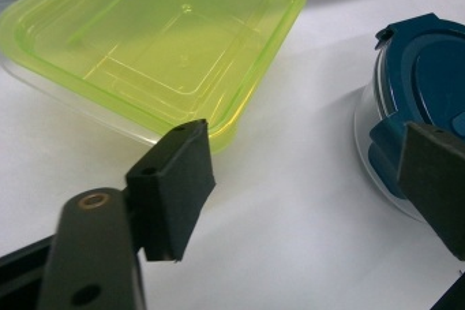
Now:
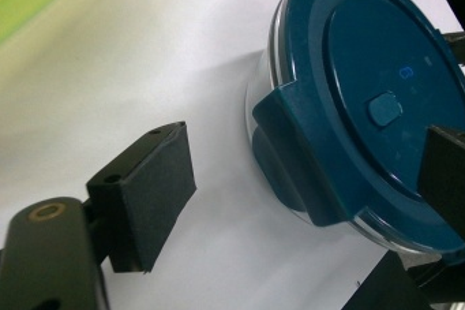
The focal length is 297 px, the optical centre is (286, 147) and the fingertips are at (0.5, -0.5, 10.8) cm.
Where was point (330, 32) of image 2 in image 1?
[417, 71]
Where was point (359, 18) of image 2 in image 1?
[439, 59]
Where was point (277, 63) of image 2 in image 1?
[382, 100]
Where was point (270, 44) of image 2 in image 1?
[375, 87]
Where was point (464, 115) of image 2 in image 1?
out of view
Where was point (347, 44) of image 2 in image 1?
[431, 80]
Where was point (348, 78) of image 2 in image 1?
[434, 104]
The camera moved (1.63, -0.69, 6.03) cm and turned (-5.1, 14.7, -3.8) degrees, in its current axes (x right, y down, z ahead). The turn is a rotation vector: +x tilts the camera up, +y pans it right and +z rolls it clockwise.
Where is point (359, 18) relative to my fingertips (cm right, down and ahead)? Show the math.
In image 1: (439, 59)
Lens distortion: small
With the camera's turn undone = (439, 59) rotated by (5.1, -14.7, 3.8) degrees = (361, 46)
Shift in y = 46 − 18 = 28 px
Pixels from centre = 46 − 147 = -101 px
Depth = (focal length × move down − pixels from centre × move ahead) ÷ shift = (297 × (-0.69) − (-101) × 6.03) ÷ 28 = (-204.93 − (-609.03)) ÷ 28 = 404.1 ÷ 28 = 14.4 cm
Right of the camera = (x − centre x) × depth ÷ focal length = (359 − 286) × 14.4 ÷ 297 = 3.5 cm
Down from the camera = (y − centre y) × depth ÷ focal length = (18 − 147) × 14.4 ÷ 297 = -6.3 cm
From the fingertips = (right, down, depth) − fingertips = (3.5, -6.3, 14.4) − (0.5, -0.5, 10.8) = (3.0, -5.8, 3.6) cm
Between the fingers? no
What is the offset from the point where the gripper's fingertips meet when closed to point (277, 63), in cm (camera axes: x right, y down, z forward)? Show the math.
In image 1: (382, 100)
Lens distortion: small
With the camera's turn undone = (382, 100) rotated by (5.1, -14.7, 3.8) degrees = (307, 79)
Shift in x = 307 − 277 = 30 px
Pixels from centre = 307 − 286 = 21 px
Depth = (focal length × move right − pixels from centre × move ahead) ÷ shift = (297 × 1.63 − 21 × 6.03) ÷ 30 = (484.11 − 126.63) ÷ 30 = 357.48 ÷ 30 = 11.9 cm
Right of the camera = (x − centre x) × depth ÷ focal length = (277 − 286) × 11.9 ÷ 297 = -0.4 cm
Down from the camera = (y − centre y) × depth ÷ focal length = (63 − 147) × 11.9 ÷ 297 = -3.4 cm
From the fingertips = (right, down, depth) − fingertips = (-0.4, -3.4, 11.9) − (0.5, -0.5, 10.8) = (-0.9, -2.9, 1.1) cm
Between the fingers? no
